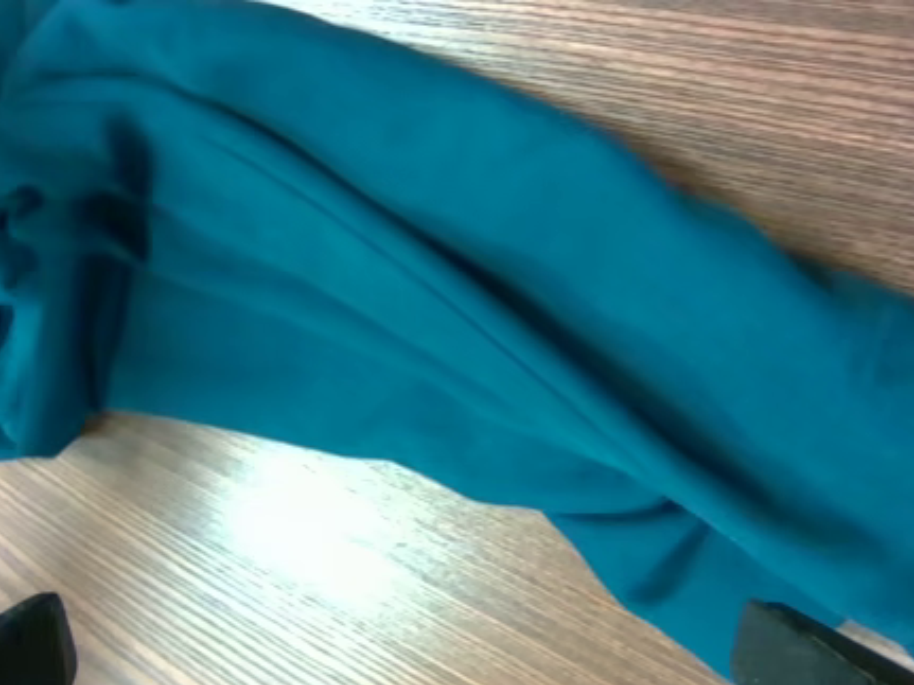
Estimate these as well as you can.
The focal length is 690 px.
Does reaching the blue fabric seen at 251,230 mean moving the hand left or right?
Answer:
Left.
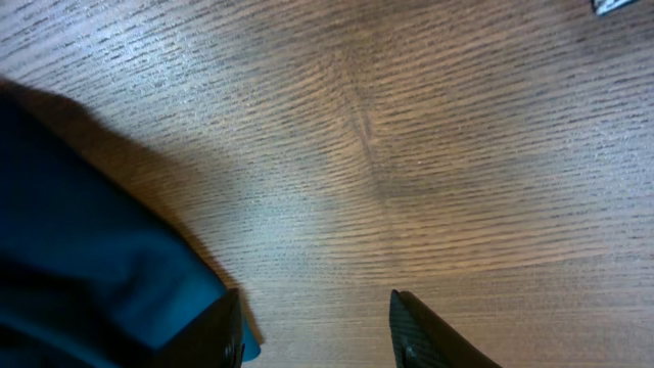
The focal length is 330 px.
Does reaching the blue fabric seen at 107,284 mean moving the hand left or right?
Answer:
Left.
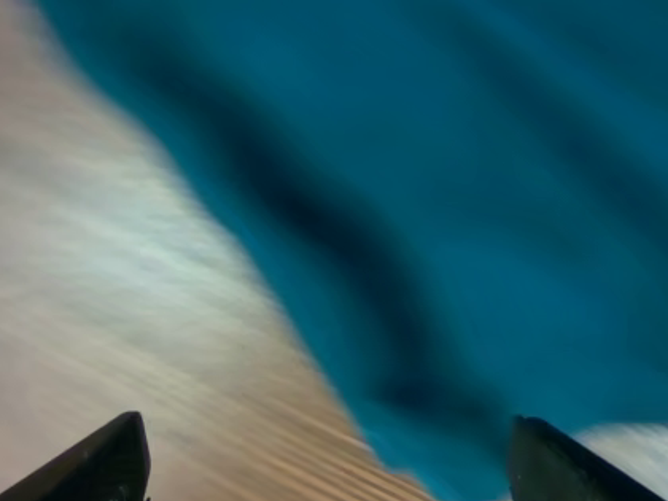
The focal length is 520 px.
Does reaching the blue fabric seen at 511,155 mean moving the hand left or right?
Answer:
Right.
